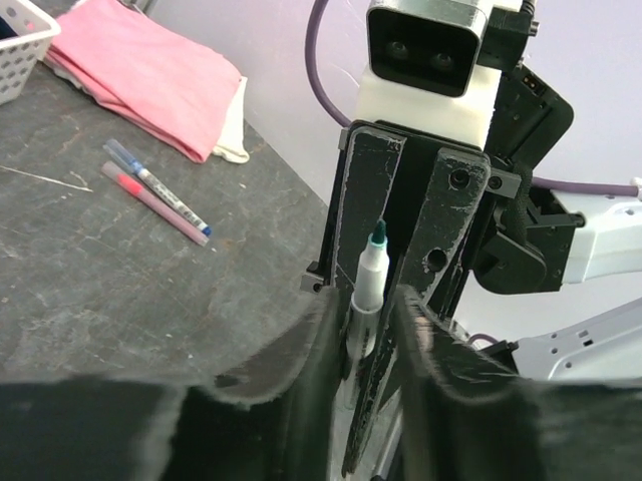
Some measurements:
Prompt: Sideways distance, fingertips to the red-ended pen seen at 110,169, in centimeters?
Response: Left 24.9 cm

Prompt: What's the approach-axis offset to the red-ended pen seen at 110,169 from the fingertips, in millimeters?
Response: 238 mm

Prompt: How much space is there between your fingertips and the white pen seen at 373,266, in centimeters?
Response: 2.6 cm

